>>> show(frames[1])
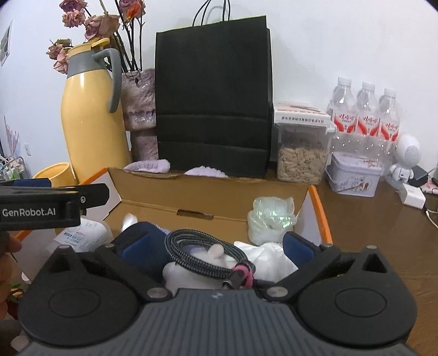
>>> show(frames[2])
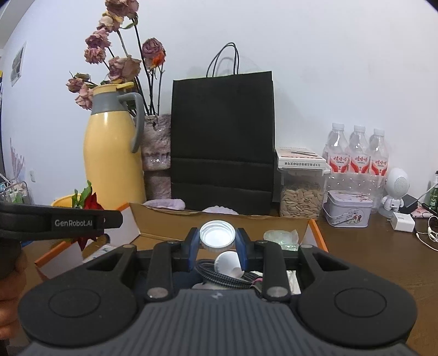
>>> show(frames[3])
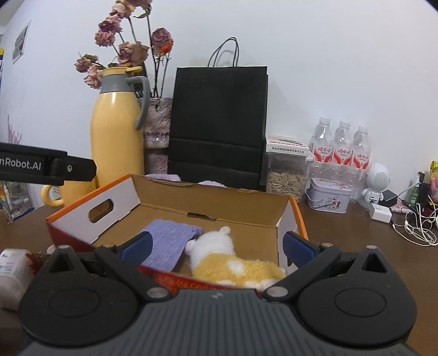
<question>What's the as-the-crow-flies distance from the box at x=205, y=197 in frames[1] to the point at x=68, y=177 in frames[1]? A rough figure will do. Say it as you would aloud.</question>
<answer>Two hundred seventy-seven millimetres</answer>
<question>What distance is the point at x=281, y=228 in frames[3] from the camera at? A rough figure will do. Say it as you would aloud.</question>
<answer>Three hundred forty-one millimetres</answer>
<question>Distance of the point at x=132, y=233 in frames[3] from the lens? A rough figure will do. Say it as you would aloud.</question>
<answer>Three hundred twenty-five millimetres</answer>
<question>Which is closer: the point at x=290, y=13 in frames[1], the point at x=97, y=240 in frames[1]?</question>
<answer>The point at x=97, y=240 in frames[1]</answer>
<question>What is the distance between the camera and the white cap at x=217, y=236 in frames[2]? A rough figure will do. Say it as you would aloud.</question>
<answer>One hundred thirty-eight millimetres</answer>
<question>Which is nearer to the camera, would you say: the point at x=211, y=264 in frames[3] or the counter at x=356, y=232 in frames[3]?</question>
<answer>The point at x=211, y=264 in frames[3]</answer>
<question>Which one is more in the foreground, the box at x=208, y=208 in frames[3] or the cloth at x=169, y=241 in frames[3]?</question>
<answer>The cloth</answer>
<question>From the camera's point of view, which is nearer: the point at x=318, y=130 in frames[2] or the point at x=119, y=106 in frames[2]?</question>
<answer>The point at x=119, y=106 in frames[2]</answer>
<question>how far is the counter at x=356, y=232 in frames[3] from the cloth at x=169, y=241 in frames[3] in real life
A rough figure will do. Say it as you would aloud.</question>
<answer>Three hundred seventy-five millimetres</answer>
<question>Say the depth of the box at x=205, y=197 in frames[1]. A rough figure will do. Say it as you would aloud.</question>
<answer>Two hundred ninety-four millimetres</answer>
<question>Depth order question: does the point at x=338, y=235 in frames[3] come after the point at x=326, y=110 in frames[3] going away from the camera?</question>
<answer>No</answer>
